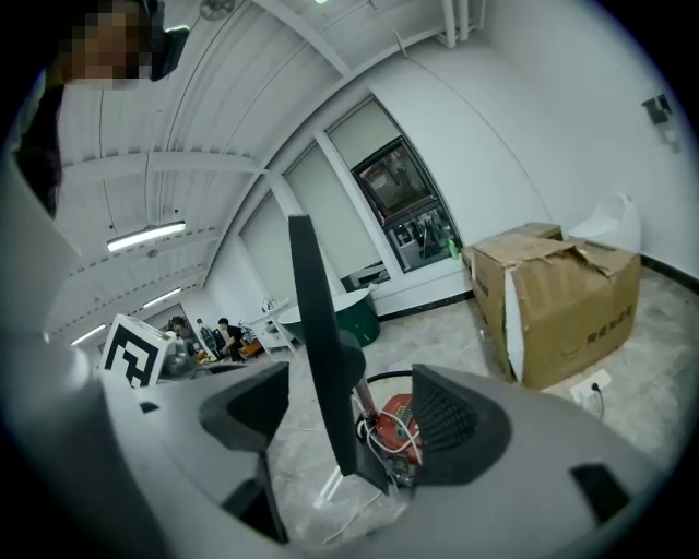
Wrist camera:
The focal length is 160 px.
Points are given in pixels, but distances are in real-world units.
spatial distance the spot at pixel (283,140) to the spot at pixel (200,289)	5.3 m
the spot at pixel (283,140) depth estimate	1.6 m
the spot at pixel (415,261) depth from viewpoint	1.9 m
